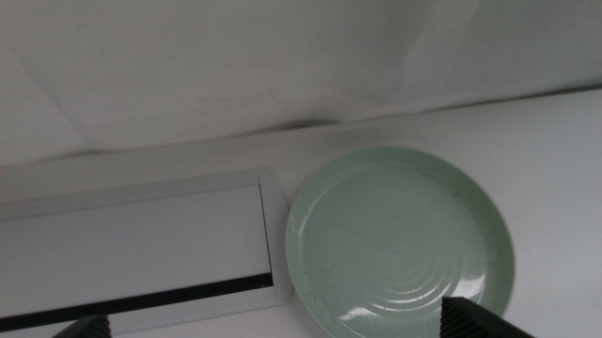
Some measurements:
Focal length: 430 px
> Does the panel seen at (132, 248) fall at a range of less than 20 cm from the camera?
no
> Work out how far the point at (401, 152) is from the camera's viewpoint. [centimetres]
~39.7 cm
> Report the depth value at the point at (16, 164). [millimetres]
~369 mm
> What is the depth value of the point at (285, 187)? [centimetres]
~39.0 cm
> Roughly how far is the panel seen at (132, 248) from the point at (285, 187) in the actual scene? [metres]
~0.142 m
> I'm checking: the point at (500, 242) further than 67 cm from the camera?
no
